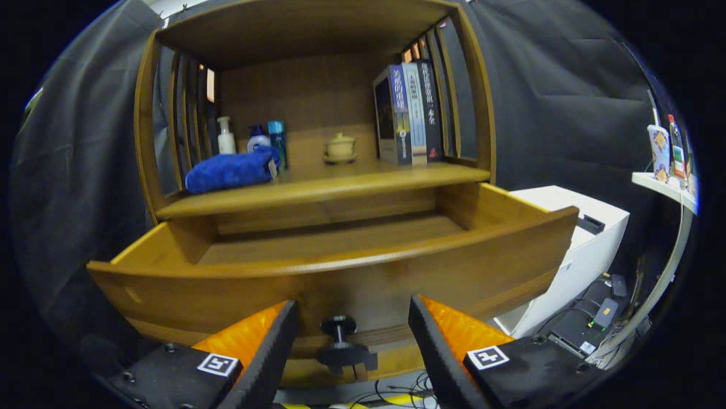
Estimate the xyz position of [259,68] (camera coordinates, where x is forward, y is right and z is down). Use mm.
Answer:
(560, -306, -476)

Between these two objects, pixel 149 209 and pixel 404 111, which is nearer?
pixel 149 209

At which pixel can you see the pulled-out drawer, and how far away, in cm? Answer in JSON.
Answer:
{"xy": [330, 280], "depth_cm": 14.0}

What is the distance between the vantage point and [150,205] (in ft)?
0.891

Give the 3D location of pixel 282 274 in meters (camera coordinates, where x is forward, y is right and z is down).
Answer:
(0.134, -0.049, 0.049)

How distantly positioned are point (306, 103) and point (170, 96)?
39.0 centimetres

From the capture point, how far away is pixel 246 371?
6.1cm

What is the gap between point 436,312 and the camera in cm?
12.1

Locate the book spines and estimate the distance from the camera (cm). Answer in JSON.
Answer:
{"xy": [414, 112], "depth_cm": 47.5}

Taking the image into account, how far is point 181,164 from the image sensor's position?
0.387 metres

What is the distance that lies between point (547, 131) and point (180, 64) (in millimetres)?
1627

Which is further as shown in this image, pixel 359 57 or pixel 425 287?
pixel 359 57

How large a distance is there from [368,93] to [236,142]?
0.429m

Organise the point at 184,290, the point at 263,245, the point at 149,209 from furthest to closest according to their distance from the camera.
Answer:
the point at 263,245 → the point at 149,209 → the point at 184,290

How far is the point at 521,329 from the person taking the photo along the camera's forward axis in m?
0.398

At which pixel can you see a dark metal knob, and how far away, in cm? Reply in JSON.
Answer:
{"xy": [339, 327], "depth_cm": 14.5}

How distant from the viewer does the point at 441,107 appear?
47.7 cm

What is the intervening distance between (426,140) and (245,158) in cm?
38.6

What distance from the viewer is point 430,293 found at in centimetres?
15.8

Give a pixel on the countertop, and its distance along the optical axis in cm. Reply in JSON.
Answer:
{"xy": [345, 189], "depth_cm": 33.8}

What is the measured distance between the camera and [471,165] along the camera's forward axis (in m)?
0.418

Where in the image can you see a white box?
(577, 243)
